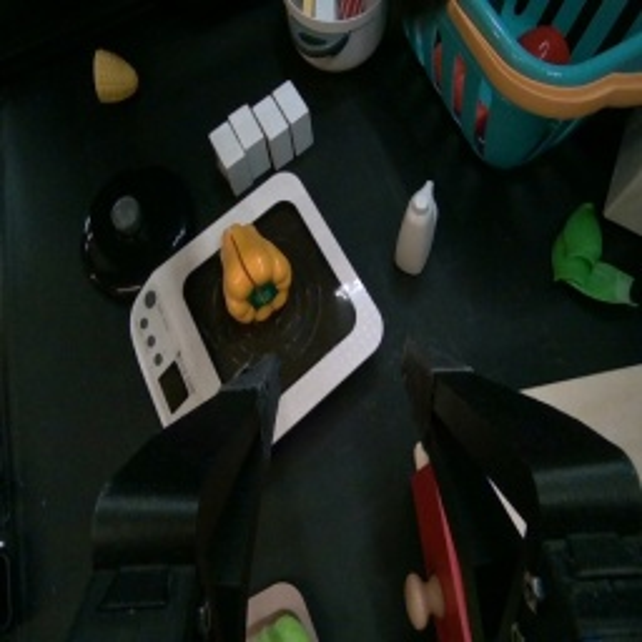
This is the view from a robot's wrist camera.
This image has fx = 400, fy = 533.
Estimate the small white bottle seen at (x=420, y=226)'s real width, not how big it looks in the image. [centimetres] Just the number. 2.8
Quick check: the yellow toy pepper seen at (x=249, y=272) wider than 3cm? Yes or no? yes
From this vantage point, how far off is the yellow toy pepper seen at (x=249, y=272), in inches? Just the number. 11.3
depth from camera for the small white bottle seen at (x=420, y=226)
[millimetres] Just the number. 311
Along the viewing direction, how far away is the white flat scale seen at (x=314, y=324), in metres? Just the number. 0.319
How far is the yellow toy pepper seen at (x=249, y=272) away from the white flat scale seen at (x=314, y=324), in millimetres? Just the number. 63
